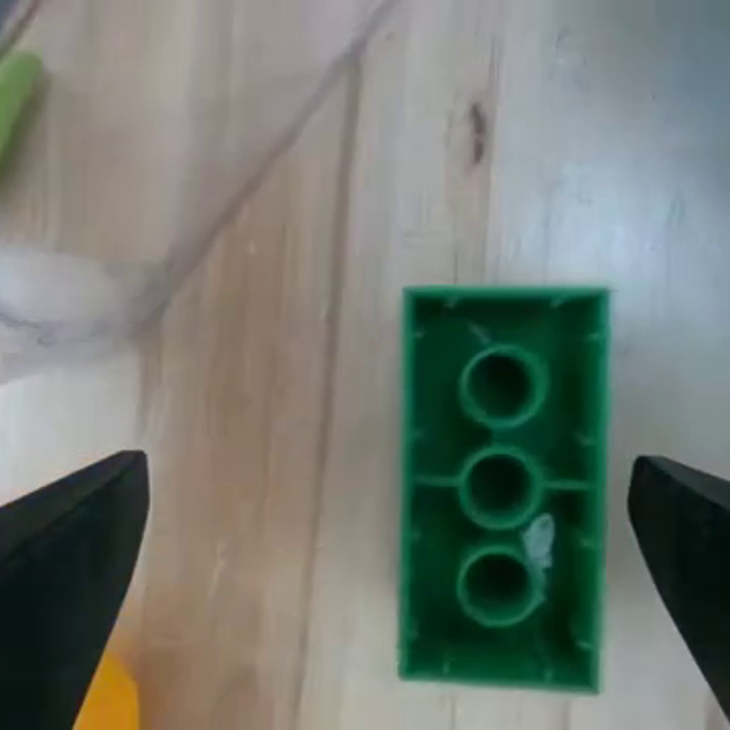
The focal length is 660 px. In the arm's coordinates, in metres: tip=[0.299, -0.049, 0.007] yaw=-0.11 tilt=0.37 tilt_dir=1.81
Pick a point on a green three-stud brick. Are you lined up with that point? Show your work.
Green three-stud brick: at (505, 487)
Spot straight below the gripper: (399, 463)
Gap right in the picture: about 0.018 m
Gap up in the picture: about -0.001 m
Picture right, in the arm's axes = (cos(yaw), sin(yaw)) = (cos(-0.11), sin(-0.11)) = (0.994, -0.110)
Picture up, in the arm's axes = (-sin(yaw), cos(yaw)) = (0.110, 0.994)
Move = gap right * picture right + gap up * picture up = 0.018 * (0.994, -0.110) + (-0.001) * (0.110, 0.994) = (0.018, -0.003) m
Target = tip + move = (0.299, -0.049) + (0.018, -0.003) = (0.317, -0.052) m
Distance to move = sqrt(0.018^2 + (-0.003)^2) = 0.018 m
Lined up (within 0.02 m)? 0.018 < 0.02, so yes
